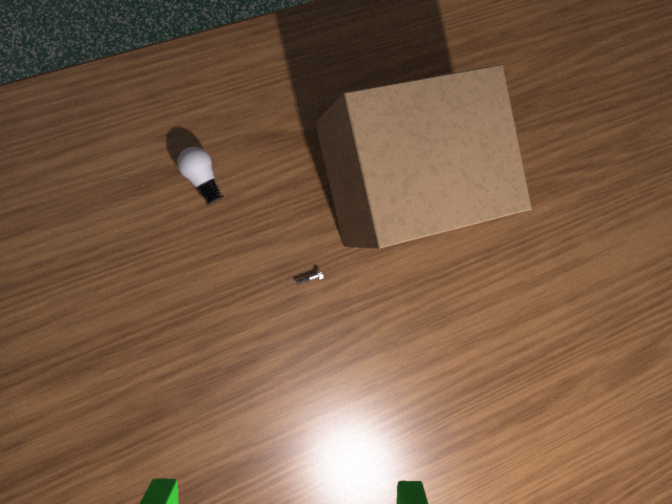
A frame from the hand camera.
Which is the closer of the two, the bolt at (x=317, y=274) or the box at (x=422, y=158)?

The box.

Which object has the greater depth, the surface at (x=659, y=28) or the bulb at (x=200, y=172)?

The surface at (x=659, y=28).

depth from camera for the surface at (x=342, y=227)

387 mm.

Which is at less depth: the surface at (x=104, y=30) or the surface at (x=373, y=183)?

The surface at (x=373, y=183).

